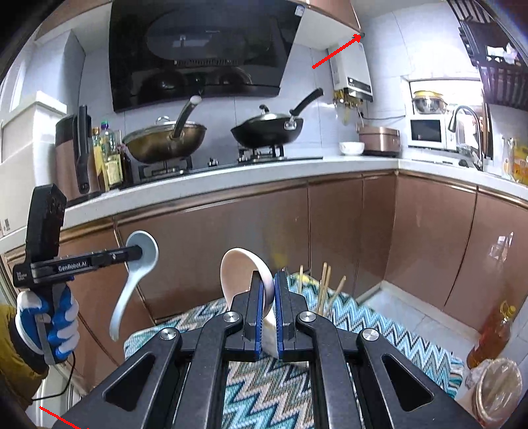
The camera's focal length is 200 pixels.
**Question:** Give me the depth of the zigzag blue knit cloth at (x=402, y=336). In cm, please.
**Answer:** Close to 33.5 centimetres.

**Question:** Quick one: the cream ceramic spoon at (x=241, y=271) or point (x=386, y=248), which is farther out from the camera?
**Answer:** I think point (x=386, y=248).

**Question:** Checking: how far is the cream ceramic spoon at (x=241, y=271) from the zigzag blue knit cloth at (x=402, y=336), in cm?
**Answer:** About 44.4 centimetres.

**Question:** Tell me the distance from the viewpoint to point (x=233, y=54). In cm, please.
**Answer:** It's about 68.5 centimetres away.

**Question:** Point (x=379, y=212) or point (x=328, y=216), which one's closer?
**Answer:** Looks like point (x=328, y=216).

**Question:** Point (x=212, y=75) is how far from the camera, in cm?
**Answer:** 76.4 centimetres or so.

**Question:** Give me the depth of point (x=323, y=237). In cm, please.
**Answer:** Depth: 72.4 centimetres.

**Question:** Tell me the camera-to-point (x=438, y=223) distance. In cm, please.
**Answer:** Estimated at 71.7 centimetres.

